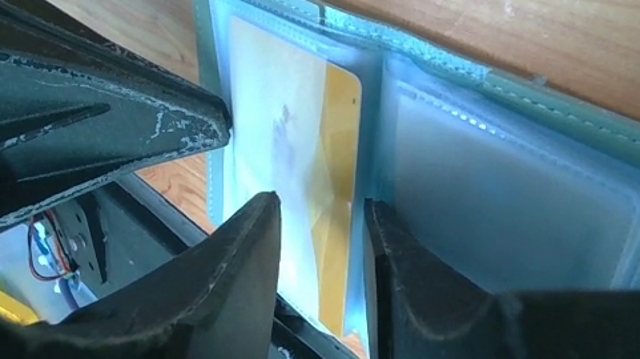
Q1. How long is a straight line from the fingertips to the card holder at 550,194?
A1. 6.0 centimetres.

